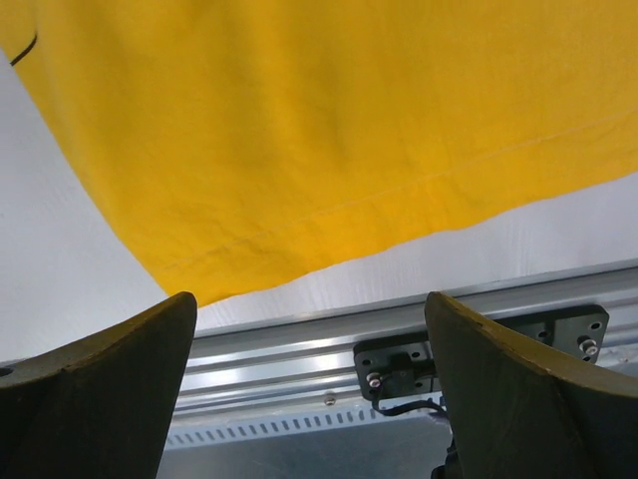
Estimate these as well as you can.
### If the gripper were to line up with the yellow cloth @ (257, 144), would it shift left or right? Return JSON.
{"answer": "left"}

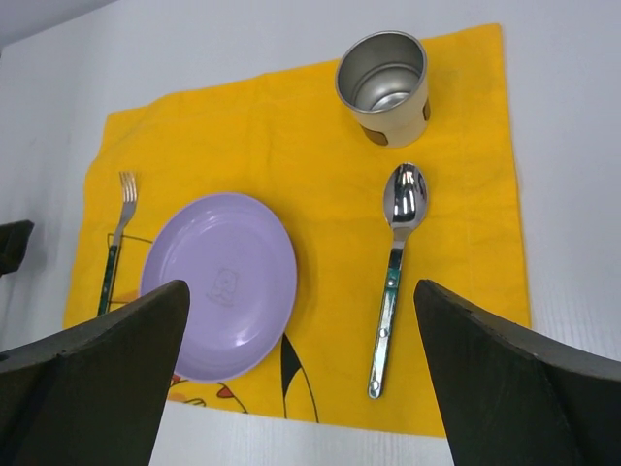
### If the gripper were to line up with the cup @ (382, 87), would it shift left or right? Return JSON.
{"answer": "right"}

